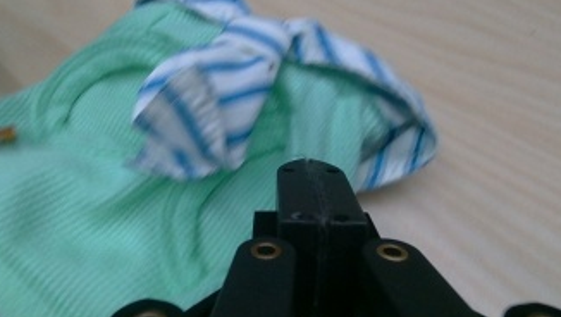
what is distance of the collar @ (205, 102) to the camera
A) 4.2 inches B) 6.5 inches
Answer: A
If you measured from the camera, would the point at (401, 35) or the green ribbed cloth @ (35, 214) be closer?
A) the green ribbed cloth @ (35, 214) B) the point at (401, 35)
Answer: A
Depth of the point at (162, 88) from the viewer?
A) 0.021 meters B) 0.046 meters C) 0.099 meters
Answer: C
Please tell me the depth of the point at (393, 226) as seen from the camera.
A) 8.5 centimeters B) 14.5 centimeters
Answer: B
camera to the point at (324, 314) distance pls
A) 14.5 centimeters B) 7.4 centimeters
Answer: B
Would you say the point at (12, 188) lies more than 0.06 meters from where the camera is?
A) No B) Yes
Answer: B
